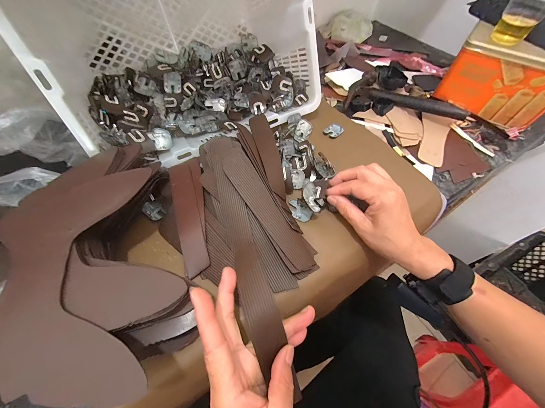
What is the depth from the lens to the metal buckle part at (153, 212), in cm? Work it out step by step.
Opposite edges: (145, 202), (162, 218)
Actual size across the view ≈ 3.4 cm
Size in pixels = √((162 − 145)² + (218 − 202)²) = 23 px
Focal length ≈ 230 px
Depth = focal length × actual size ÷ size in pixels = 230 × 3.4 ÷ 23 = 34.0 cm
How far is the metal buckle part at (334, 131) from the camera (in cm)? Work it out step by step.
Opposite edges: (325, 135), (340, 125)
Actual size across the view ≈ 3.3 cm
Size in pixels = √((340 − 325)² + (135 − 125)²) = 18 px
Depth = focal length × actual size ÷ size in pixels = 230 × 3.3 ÷ 18 = 42.2 cm
